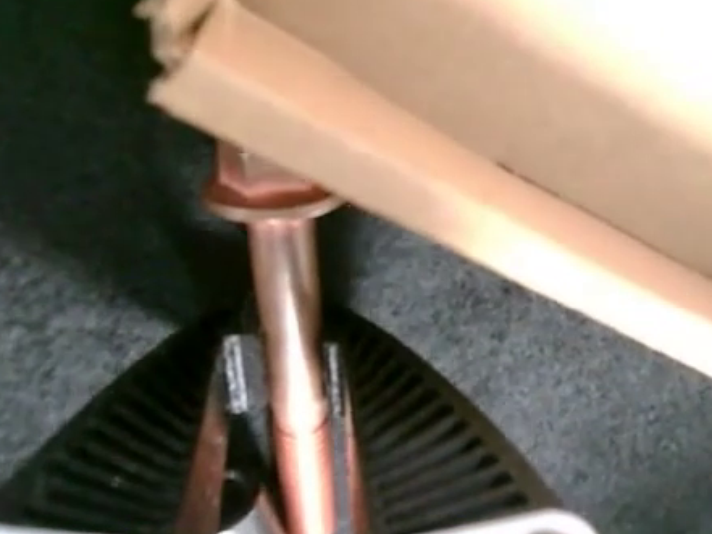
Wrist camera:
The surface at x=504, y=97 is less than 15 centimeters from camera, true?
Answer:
yep
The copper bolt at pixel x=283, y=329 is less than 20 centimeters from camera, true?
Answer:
yep
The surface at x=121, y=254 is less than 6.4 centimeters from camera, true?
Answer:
nope
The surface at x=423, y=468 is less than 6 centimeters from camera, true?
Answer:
nope
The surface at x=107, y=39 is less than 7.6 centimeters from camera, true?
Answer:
nope
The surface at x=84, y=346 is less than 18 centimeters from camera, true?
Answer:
yep
